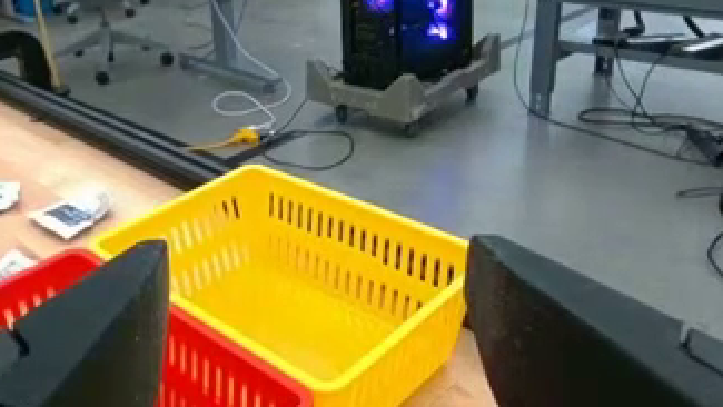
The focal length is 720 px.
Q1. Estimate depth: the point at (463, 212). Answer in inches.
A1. 89.0 in

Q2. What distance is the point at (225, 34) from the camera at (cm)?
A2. 334.6 cm

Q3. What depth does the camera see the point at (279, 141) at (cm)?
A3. 278.3 cm

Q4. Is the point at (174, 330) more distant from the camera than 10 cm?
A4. yes

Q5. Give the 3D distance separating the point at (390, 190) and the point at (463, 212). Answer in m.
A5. 0.258 m

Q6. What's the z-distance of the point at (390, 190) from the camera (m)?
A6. 2.387 m

